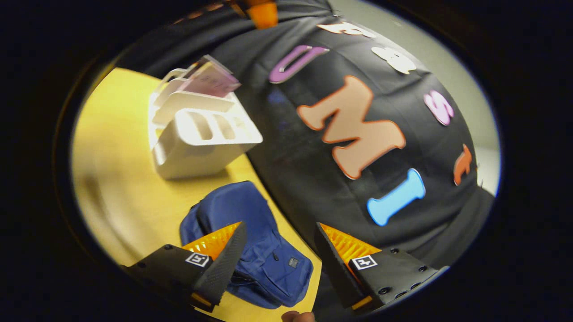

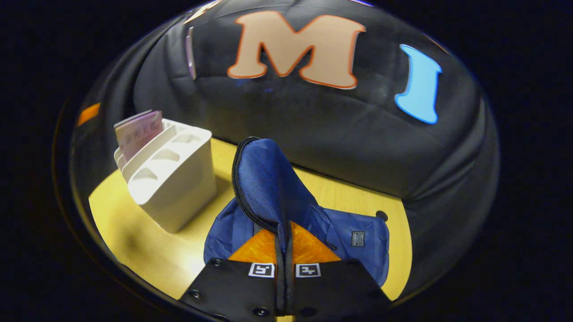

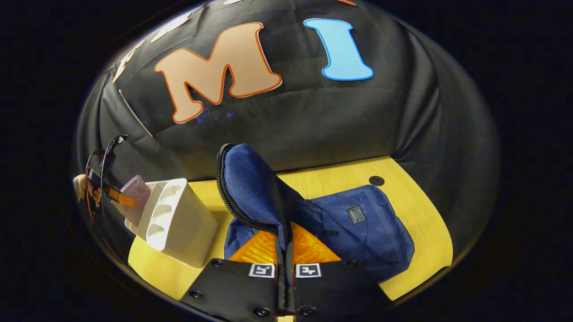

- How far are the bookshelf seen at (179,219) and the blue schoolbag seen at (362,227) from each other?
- about 41.1 centimeters
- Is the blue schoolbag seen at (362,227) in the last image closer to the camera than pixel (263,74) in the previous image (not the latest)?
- yes
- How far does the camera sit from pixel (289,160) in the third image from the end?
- about 61.3 centimeters
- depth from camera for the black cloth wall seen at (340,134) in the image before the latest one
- about 40.1 centimeters
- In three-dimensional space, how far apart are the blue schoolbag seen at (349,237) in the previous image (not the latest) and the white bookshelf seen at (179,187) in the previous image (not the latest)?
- about 38.9 centimeters
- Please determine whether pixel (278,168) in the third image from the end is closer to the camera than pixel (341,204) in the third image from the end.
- no
